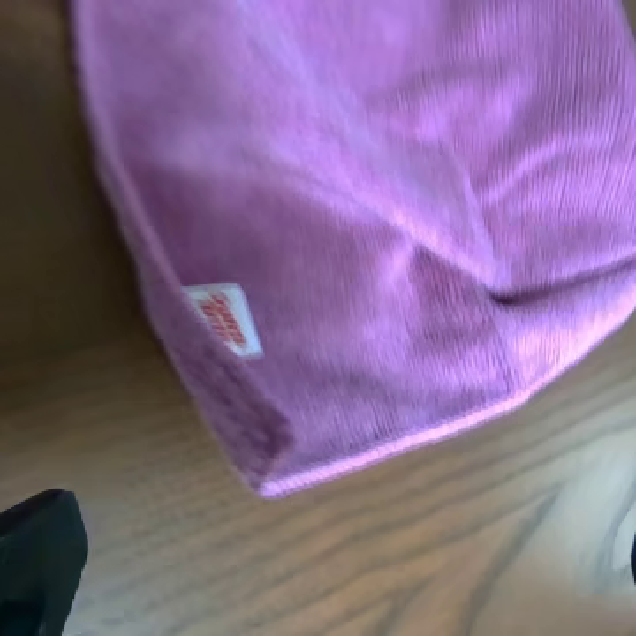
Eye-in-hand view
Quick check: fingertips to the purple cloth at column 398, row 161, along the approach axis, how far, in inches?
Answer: 5.1 inches
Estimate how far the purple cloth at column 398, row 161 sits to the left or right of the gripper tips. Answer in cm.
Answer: Right by 1.6 centimeters
